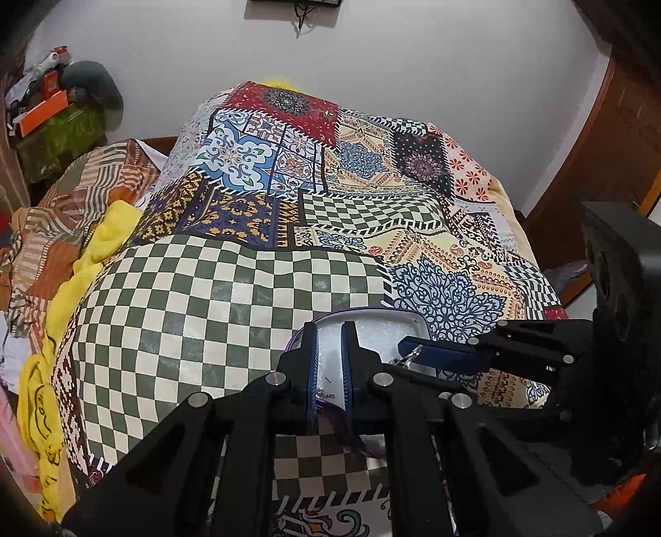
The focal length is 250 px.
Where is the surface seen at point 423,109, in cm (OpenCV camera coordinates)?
(50.6, -85.6, 113.2)

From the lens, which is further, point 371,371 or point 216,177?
point 216,177

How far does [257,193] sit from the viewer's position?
0.978ft

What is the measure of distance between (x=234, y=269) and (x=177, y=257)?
4.7 cm

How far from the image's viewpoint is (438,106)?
111.0cm

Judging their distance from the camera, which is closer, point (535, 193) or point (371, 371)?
point (371, 371)

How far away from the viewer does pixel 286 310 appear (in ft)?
0.568

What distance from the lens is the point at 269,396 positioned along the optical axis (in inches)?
2.74

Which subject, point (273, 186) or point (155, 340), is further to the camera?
point (273, 186)

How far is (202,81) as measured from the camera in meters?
0.878

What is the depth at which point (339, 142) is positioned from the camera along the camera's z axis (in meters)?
0.487

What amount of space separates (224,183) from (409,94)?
4.039 ft

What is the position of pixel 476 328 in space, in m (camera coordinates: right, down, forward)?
(0.132, 0.057, 0.199)

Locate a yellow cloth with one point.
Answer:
(83,264)

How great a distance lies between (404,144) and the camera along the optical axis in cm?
55.8

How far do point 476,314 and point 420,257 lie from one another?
0.081 metres

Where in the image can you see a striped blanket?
(62, 223)

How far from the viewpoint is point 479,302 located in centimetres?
22.1

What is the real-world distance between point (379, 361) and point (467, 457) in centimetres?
5.4
